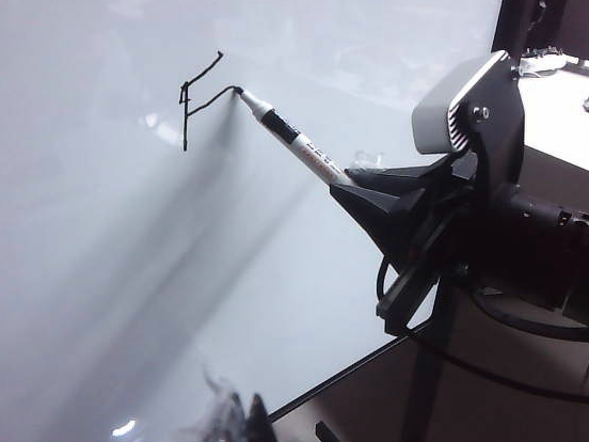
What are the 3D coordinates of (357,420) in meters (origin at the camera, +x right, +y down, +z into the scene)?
(0.180, 0.565, 1.385)

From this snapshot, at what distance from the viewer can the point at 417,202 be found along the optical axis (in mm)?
278

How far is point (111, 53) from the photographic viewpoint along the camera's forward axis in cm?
29.5

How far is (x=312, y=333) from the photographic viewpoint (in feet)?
1.833

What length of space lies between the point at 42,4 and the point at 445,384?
59.33 inches

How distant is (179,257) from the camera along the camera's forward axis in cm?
39.7

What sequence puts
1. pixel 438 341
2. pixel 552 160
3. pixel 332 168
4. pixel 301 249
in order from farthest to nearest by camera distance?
pixel 552 160 > pixel 438 341 > pixel 301 249 > pixel 332 168

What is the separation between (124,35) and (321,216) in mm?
249

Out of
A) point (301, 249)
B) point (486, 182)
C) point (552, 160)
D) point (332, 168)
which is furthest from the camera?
point (552, 160)

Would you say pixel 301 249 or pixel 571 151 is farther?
pixel 571 151

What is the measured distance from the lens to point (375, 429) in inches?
53.45

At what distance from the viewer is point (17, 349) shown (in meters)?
0.349

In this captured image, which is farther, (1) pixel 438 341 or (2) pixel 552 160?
(2) pixel 552 160

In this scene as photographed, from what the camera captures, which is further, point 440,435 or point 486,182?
point 440,435

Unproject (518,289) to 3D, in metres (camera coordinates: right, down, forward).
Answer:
(0.120, 0.037, 0.264)

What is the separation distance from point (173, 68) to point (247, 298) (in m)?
0.231

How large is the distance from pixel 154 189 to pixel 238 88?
0.319 ft

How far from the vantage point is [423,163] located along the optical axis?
21.10 inches

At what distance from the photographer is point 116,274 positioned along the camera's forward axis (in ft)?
1.210

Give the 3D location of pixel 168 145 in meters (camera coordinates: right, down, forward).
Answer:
(-0.090, -0.054, 0.345)

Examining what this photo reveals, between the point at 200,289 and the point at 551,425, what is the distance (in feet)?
4.422

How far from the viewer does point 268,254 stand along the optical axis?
0.457m

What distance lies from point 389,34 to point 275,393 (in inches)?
15.96
